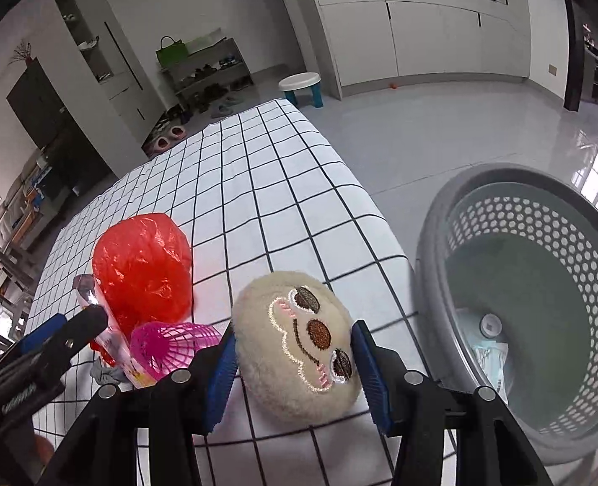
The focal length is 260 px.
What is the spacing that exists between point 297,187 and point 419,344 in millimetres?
188

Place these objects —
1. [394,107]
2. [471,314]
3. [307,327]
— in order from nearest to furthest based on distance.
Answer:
[307,327] → [471,314] → [394,107]

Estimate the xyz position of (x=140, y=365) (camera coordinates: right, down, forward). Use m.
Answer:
(-0.113, 0.084, 0.142)

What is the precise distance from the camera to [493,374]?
0.809ft

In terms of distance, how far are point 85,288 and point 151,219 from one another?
0.081 meters

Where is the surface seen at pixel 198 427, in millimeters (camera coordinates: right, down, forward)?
(-28, 51, 54)

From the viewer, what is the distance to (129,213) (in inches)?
13.92

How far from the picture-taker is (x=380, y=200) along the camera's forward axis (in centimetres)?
84.0

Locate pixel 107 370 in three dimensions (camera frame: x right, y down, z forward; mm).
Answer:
(-183, 115, 172)

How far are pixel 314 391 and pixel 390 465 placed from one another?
0.081 m

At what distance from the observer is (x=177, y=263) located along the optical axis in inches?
6.95

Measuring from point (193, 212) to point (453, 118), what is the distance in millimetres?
1377

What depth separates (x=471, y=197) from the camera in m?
0.197

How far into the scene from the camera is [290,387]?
3.28 inches

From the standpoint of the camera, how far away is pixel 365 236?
0.648ft

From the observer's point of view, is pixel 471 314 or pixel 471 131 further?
pixel 471 131

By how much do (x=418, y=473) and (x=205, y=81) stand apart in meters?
3.035

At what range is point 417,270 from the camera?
0.159 m

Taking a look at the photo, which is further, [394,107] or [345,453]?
[394,107]

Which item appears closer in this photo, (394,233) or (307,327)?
(307,327)

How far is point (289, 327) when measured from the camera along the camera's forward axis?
95 mm

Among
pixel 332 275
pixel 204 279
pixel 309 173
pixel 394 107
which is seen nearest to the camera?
pixel 332 275

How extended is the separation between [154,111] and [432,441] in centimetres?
290.8
